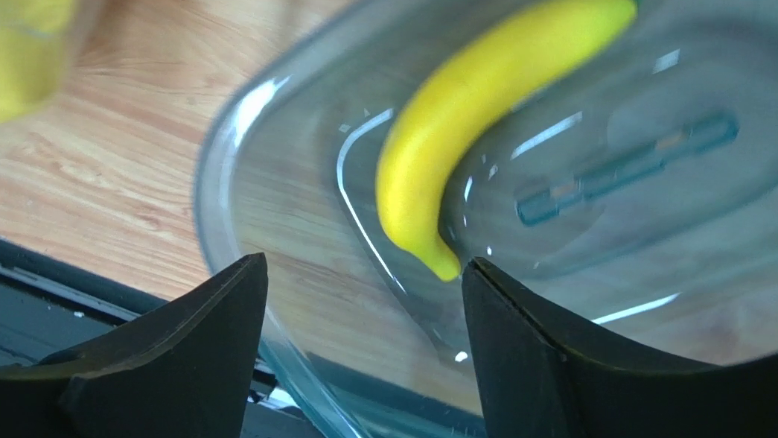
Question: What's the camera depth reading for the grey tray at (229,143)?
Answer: 19.7 cm

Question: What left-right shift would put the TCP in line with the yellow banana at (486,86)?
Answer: right: 5.3 cm

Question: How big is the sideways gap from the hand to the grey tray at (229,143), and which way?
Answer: left: 5.5 cm

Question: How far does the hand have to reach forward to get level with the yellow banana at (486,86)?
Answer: 8.8 cm

